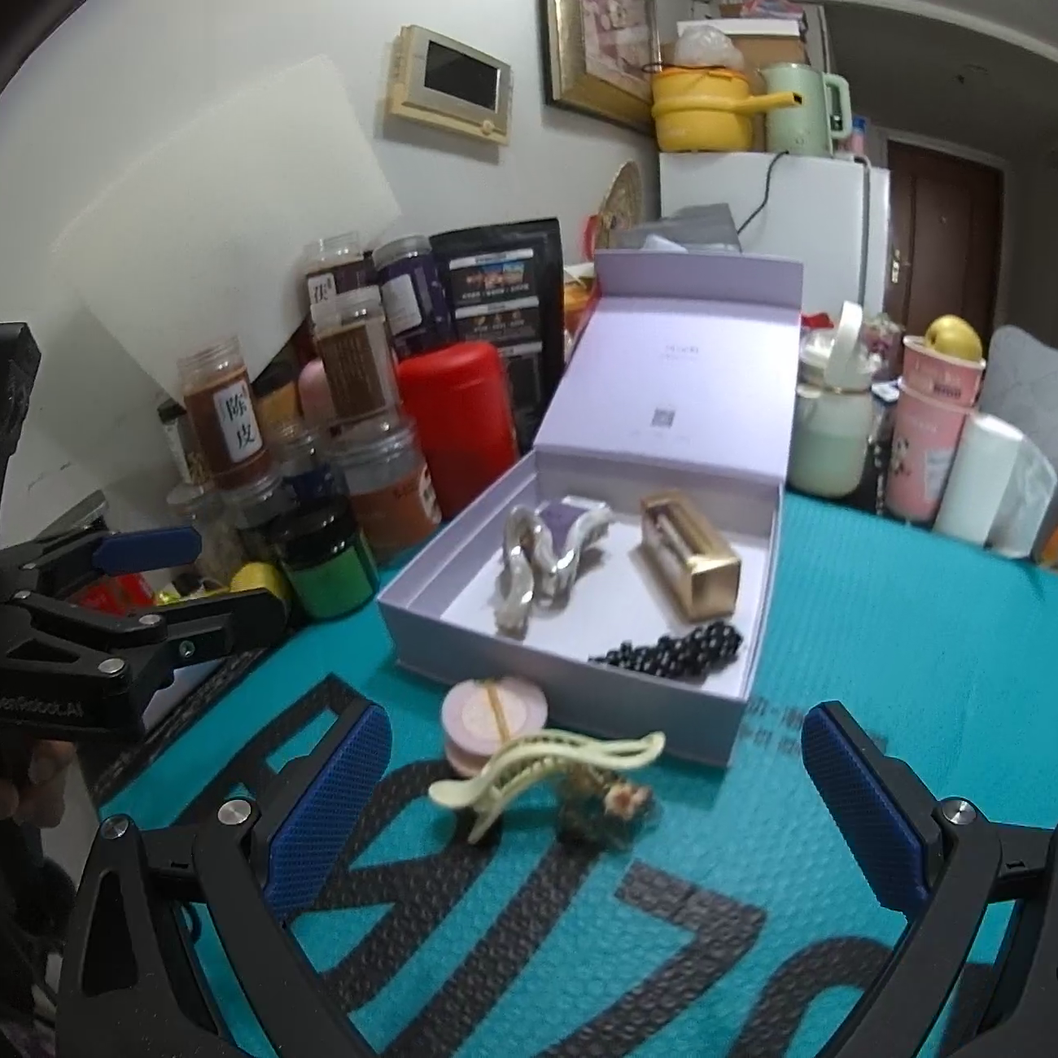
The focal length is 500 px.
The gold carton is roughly 0.054 meters across.
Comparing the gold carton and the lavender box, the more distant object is the lavender box.
